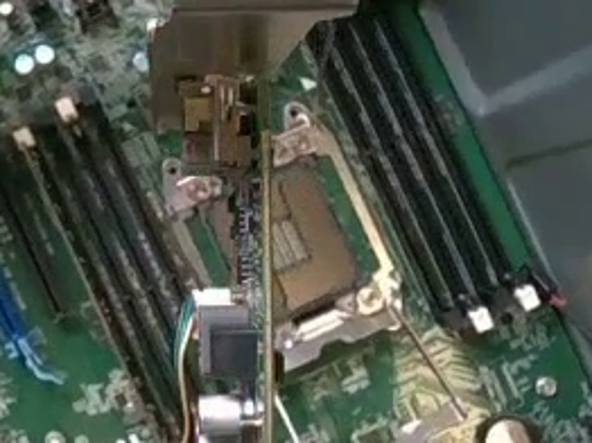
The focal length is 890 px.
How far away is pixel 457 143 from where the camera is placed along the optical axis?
0.383 metres

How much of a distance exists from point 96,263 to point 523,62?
7.04 inches

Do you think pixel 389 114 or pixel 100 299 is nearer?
pixel 100 299

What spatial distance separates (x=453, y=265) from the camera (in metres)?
0.378

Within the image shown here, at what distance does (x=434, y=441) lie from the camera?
379 millimetres

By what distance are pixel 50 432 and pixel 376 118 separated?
0.188 m

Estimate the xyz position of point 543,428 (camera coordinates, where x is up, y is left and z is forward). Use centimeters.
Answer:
(-8.6, -10.1, 38.6)

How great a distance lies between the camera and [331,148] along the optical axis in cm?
37.7

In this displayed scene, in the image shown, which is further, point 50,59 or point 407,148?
point 407,148

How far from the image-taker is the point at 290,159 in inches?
14.66

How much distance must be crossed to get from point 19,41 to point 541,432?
0.272m

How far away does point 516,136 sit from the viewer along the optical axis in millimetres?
352

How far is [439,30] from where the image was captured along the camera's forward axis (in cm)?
37.8

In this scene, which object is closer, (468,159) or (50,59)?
(50,59)

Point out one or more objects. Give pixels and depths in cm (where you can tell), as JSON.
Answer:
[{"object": "green motherboard", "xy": [7, 308], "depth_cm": 34.8}, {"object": "gpu", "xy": [240, 376]}]

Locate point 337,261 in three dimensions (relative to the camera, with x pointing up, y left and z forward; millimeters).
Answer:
(-16, -16, 374)

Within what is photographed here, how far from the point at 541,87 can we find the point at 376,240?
0.318ft

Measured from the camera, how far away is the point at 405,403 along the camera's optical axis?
37.8cm
